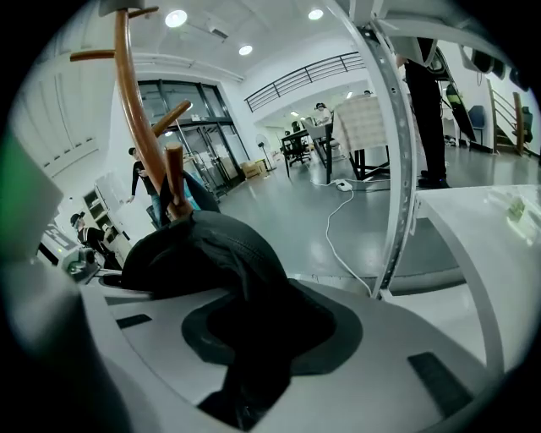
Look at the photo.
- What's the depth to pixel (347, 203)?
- Close to 91.9 cm.
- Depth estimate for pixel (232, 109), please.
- 393.8 cm from the camera.
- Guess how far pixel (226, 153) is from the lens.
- Looks like 410.7 cm.
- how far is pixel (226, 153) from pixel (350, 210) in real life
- Around 451.8 cm, point to point.
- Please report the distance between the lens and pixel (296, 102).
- 384.5 cm.
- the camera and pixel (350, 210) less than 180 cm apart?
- yes
